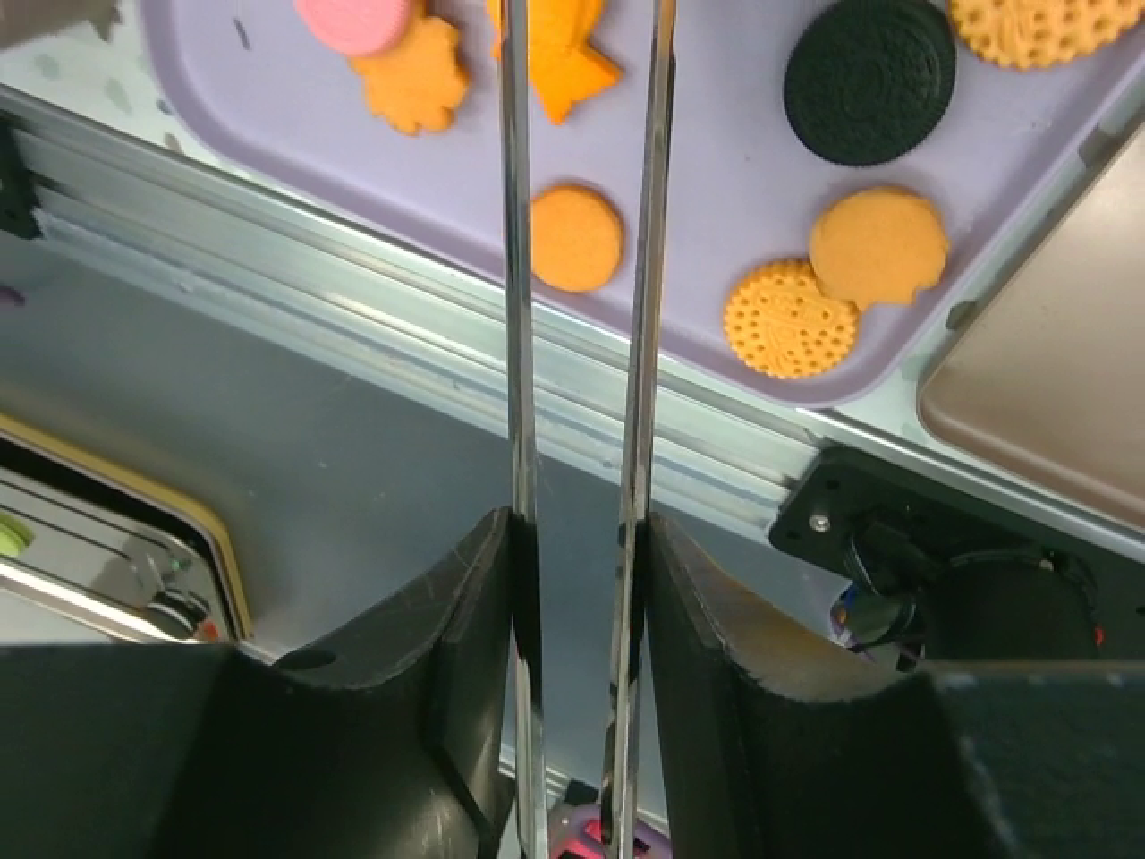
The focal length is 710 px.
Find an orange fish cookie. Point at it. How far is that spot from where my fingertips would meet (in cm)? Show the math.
Where the fingertips would meet: pixel (580, 525), depth ~ 14.9 cm
Orange fish cookie: pixel (784, 330), depth ~ 25.9 cm
Forward = object depth - fingertip depth = 25.9 - 14.9 = 11.0 cm
Right of the fingertips ~ 7.4 cm
Down from the fingertips ~ -5.9 cm
Total distance = sqrt(forward**2 + right**2 + down**2) = sqrt(11.0**2 + 7.4**2 + (-5.9)**2) = 14.5 cm
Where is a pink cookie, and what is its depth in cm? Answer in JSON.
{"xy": [360, 27], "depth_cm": 22.4}
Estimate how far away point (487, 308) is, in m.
0.32
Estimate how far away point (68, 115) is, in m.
0.32
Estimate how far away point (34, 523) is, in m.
0.56
